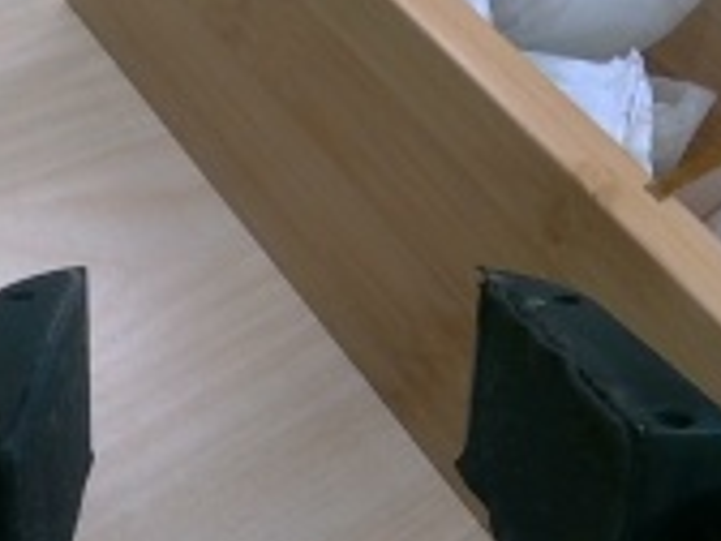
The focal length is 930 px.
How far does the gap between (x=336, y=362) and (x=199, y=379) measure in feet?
0.101

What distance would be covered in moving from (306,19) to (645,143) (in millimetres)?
67

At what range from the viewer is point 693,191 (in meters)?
0.154

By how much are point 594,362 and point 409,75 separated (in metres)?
0.085

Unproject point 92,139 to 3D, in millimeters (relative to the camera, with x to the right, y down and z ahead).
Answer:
(-64, -31, 217)

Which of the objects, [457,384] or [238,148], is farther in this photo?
[238,148]

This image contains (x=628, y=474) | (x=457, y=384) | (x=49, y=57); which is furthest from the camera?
(x=49, y=57)

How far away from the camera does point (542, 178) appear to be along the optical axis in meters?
0.148

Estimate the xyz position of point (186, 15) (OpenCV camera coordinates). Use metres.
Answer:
(-0.039, -0.056, 0.204)

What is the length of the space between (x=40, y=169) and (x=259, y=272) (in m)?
0.056

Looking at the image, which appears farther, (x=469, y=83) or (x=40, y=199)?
(x=40, y=199)

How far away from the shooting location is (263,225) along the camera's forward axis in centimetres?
20.9

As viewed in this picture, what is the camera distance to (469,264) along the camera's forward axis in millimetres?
166

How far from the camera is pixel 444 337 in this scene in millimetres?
178

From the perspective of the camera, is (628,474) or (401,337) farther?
(401,337)

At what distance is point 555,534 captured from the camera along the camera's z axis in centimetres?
8.7

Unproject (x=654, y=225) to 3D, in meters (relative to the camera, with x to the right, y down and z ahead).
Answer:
(0.041, -0.006, 0.142)

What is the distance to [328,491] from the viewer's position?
18.3cm

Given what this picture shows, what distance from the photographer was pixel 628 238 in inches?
5.55

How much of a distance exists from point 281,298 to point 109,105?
6.7cm

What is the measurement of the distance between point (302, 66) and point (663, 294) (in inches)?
3.12

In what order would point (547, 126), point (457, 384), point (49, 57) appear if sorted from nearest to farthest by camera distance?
point (547, 126), point (457, 384), point (49, 57)

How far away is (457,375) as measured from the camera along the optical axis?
179 mm
